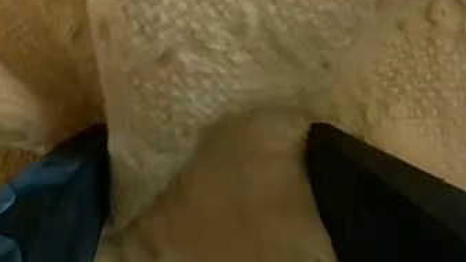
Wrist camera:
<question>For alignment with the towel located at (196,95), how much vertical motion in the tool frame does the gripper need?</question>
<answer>Jog 1.9 cm up.</answer>
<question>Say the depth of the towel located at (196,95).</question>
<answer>I'd say 9.1 cm.</answer>
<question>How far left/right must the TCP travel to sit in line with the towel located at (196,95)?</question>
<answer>For the towel located at (196,95): 0.6 cm left.</answer>
